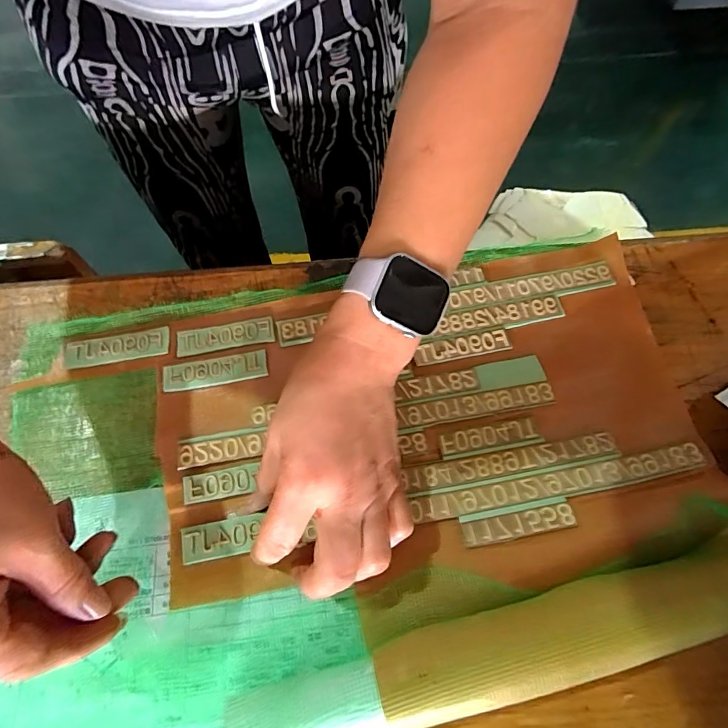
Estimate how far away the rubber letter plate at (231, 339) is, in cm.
31.8
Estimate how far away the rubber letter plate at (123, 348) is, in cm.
31.6
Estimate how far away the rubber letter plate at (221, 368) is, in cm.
30.7
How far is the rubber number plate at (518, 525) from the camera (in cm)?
25.8
